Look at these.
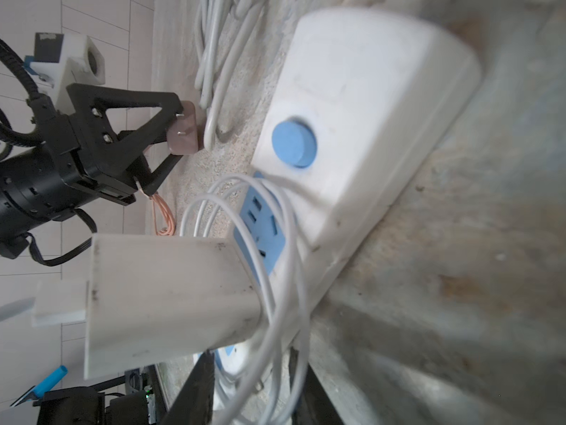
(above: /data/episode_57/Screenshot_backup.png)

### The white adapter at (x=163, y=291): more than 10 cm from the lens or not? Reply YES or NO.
NO

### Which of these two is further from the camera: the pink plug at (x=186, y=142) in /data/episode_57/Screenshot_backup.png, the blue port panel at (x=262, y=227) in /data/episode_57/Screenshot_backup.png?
the pink plug

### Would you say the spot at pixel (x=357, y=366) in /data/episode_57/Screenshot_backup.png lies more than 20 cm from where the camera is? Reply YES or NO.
NO

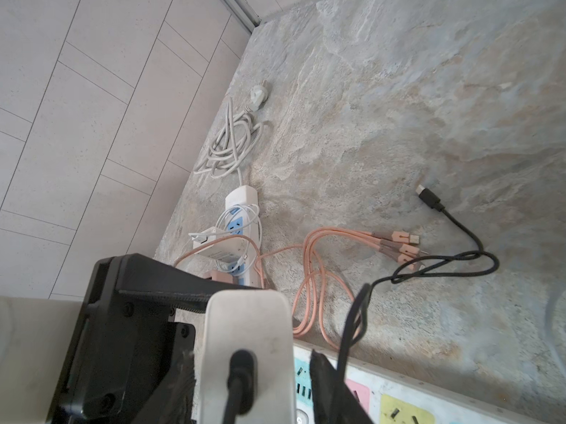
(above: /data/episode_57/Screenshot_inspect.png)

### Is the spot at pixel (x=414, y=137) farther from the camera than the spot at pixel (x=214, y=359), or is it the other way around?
the spot at pixel (x=414, y=137)

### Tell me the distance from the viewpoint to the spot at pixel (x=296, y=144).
39 cm

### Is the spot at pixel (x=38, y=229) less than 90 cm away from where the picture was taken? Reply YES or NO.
YES

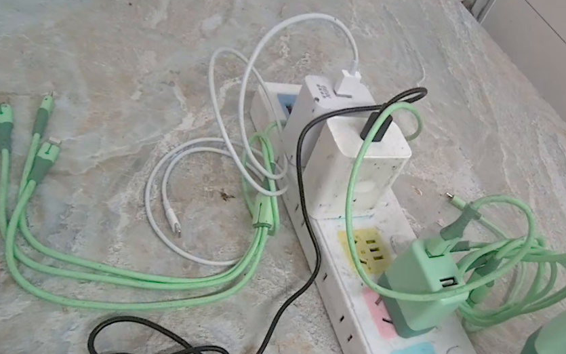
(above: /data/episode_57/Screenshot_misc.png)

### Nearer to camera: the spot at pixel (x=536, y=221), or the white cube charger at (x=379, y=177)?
the white cube charger at (x=379, y=177)

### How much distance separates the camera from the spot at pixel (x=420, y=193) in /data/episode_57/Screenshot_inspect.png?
25 cm

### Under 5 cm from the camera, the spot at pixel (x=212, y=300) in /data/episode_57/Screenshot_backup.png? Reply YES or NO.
NO

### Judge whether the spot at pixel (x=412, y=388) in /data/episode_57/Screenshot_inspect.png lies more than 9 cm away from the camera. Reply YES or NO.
YES

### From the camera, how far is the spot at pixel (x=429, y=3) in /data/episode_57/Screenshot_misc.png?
69 cm

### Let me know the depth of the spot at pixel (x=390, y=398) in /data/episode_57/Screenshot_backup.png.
8 cm

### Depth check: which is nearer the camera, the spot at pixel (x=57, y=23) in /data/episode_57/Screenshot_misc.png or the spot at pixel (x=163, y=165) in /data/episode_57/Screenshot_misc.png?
the spot at pixel (x=163, y=165) in /data/episode_57/Screenshot_misc.png

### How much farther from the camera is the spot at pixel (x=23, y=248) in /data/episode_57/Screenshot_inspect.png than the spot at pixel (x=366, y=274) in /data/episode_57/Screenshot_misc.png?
19 cm

